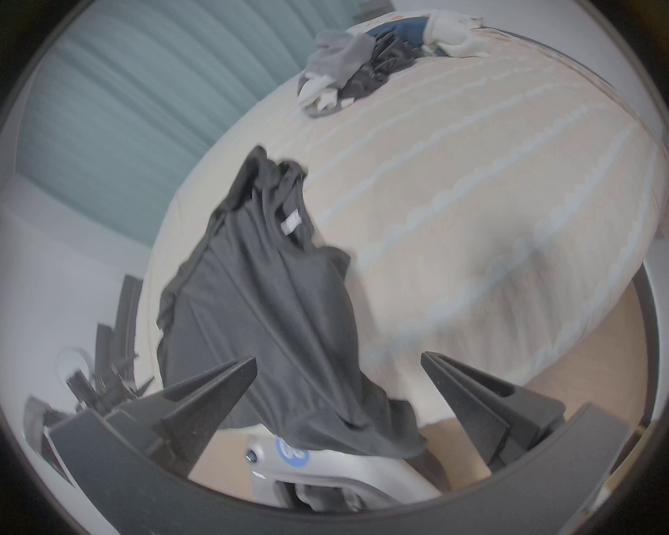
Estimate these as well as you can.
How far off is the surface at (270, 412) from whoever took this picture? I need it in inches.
5.9 inches
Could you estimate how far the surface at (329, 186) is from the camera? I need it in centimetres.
21.5 centimetres
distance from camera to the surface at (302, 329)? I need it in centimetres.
14.9 centimetres
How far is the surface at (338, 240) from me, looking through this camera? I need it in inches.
7.2 inches
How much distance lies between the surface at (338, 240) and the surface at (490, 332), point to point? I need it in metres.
0.154 metres
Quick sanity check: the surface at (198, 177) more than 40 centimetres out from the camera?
yes
